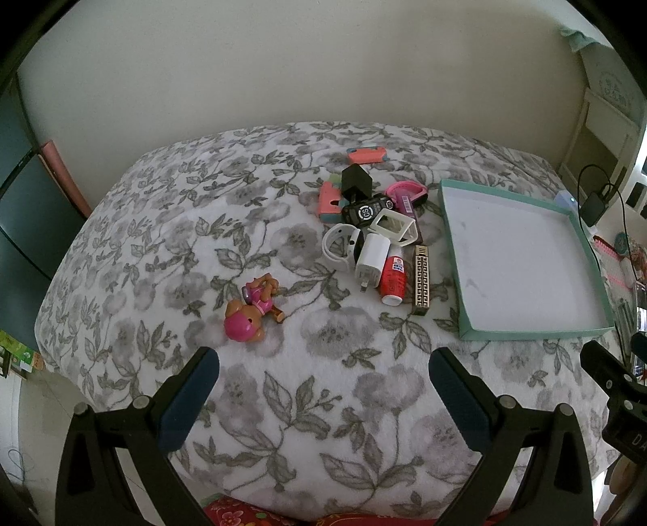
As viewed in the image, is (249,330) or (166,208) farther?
(166,208)

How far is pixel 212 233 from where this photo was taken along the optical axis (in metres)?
0.346

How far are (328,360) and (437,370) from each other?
0.151m

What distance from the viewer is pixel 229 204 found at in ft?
1.243

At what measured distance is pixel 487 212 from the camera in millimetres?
314

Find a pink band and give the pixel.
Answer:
(407,191)

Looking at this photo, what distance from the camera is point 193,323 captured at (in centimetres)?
27.2

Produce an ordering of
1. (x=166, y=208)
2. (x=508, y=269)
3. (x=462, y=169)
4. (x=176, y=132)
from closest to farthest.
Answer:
1. (x=508, y=269)
2. (x=462, y=169)
3. (x=166, y=208)
4. (x=176, y=132)

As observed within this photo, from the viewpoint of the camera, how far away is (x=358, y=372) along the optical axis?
227mm

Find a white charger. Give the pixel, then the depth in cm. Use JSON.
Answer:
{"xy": [373, 259], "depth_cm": 24.6}

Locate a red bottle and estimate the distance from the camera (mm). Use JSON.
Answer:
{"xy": [393, 279], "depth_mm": 255}

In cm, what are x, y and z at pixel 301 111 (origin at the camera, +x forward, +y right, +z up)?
(53.0, -5.2, 42.6)

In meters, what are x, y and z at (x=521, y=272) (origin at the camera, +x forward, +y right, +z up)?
(0.256, 0.267, 0.007)

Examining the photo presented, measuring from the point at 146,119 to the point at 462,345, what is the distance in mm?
1019

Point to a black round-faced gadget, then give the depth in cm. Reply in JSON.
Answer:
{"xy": [364, 211], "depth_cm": 29.8}

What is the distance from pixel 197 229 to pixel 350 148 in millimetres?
318

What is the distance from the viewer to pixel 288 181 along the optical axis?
1.278 feet

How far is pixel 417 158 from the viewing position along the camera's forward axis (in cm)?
40.1

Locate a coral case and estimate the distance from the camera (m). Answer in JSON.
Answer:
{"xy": [365, 155], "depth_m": 0.388}

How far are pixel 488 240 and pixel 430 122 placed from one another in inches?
15.40

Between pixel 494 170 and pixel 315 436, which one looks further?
pixel 494 170

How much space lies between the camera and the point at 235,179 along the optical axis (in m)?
0.420

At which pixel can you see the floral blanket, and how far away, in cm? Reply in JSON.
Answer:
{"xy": [283, 405], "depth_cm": 21.6}
